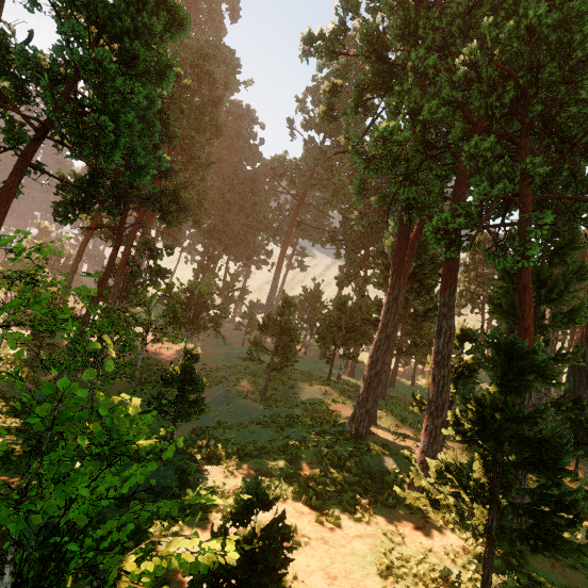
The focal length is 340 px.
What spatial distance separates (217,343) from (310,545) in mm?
38878

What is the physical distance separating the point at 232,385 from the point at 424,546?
21863mm

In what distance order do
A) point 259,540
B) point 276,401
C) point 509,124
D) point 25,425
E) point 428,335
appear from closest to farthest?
point 259,540
point 25,425
point 509,124
point 276,401
point 428,335

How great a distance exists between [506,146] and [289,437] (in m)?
16.0

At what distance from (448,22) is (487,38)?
449 cm

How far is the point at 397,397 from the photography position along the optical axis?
3630 cm

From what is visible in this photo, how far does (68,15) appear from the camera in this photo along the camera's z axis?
2008 centimetres

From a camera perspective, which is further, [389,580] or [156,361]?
[156,361]

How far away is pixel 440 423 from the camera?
39.1 feet

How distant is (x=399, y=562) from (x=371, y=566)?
2.60 feet

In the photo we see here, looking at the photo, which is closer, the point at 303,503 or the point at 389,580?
the point at 389,580

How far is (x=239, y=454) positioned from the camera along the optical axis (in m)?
13.2

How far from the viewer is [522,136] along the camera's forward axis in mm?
12432

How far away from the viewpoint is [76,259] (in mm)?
36452

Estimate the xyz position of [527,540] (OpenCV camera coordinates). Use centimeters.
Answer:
(455, 479, 656)

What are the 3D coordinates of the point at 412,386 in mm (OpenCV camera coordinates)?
(16075, 12427, 45711)

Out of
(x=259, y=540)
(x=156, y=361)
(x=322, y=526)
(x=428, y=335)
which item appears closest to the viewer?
(x=259, y=540)

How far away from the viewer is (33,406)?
3.19m

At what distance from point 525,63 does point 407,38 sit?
224 inches

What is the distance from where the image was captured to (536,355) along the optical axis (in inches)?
287

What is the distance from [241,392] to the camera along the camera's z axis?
89.0 feet

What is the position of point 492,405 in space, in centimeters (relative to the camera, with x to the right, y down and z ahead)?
(420, 235, 711)

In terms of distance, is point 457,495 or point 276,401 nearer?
point 457,495
